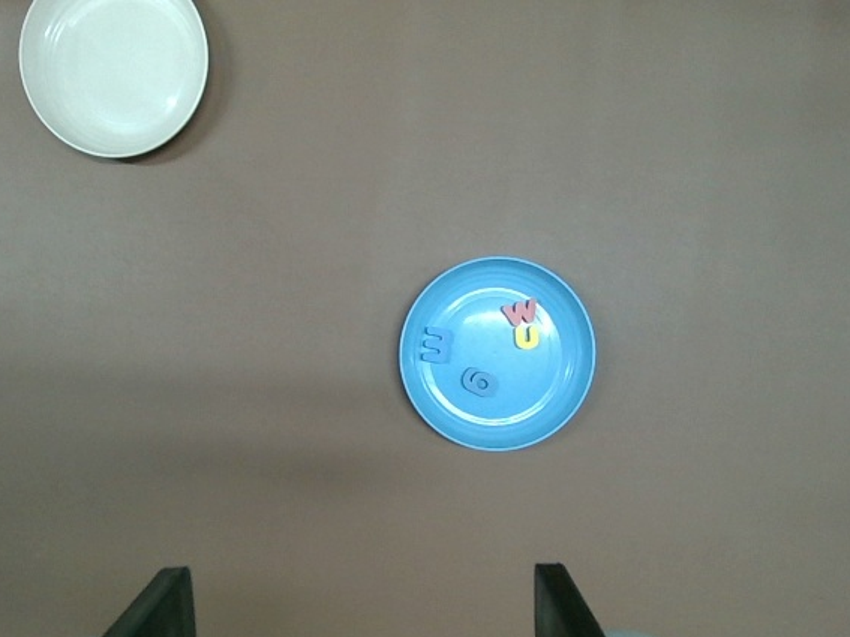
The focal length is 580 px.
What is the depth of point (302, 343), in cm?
62.0
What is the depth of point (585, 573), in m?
0.618
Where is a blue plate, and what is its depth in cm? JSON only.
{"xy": [498, 345], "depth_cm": 60.5}
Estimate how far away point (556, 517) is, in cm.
61.7
